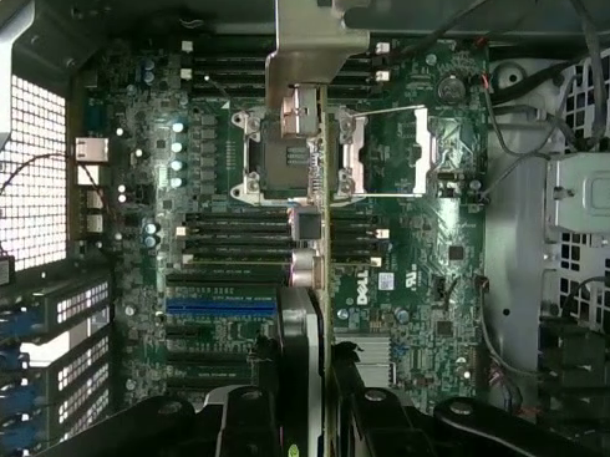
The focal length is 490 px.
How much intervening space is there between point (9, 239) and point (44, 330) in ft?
0.178

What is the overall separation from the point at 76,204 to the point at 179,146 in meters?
0.086

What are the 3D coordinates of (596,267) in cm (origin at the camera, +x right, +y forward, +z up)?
(20.2, 35.1, -2.7)

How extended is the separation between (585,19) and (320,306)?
0.258 metres

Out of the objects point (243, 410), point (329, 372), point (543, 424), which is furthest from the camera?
point (543, 424)

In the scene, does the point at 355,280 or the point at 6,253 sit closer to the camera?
the point at 6,253

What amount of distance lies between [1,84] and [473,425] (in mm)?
253

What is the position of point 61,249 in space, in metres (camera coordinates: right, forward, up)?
(-0.167, 0.327, -0.015)

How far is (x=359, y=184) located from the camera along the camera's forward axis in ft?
1.194

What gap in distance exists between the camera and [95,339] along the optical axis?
0.338m

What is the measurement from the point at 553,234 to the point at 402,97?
0.531 ft

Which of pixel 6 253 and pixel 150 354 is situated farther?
pixel 150 354

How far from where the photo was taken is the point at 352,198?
37.4 cm

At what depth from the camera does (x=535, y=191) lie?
39.4 cm

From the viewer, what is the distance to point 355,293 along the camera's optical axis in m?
0.380

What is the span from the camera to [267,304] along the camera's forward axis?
0.376 meters

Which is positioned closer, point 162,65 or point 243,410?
point 243,410

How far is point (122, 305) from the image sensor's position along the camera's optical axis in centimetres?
37.5

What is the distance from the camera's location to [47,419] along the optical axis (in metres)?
0.270

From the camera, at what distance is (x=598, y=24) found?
1.130 ft

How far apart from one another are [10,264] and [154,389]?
0.584 ft

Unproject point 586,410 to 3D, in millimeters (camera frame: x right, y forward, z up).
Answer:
(175, 316, -113)

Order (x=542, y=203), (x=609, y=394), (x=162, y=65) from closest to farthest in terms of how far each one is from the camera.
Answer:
(x=609, y=394), (x=162, y=65), (x=542, y=203)
